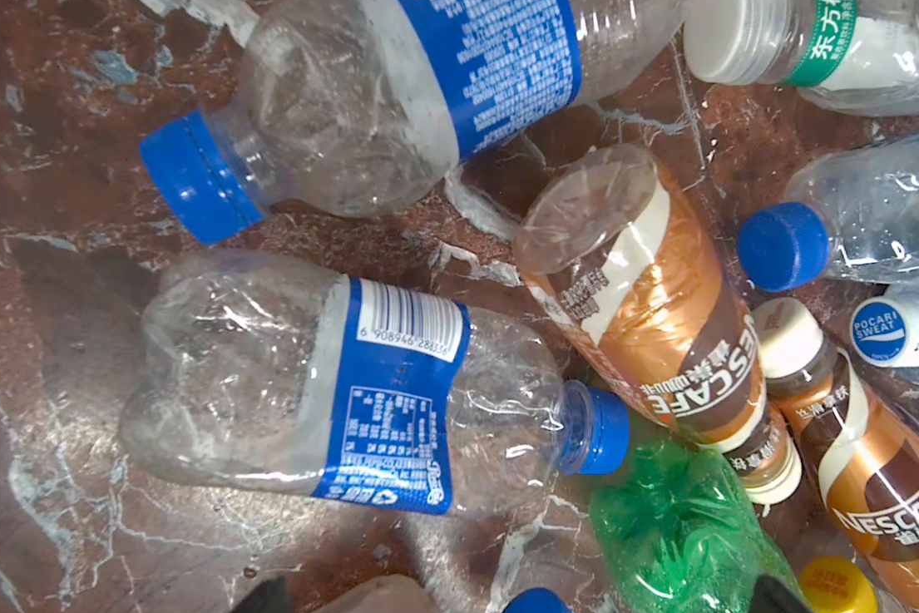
the blue cap at (195, 169) grip opening (inches) = 0.8
farther one between the blue-capped bottle at (417, 55) and the blue-labelled bottle at (911, 207) = blue-labelled bottle
the blue cap at (195, 169) distance from lens (inches) = 5.5
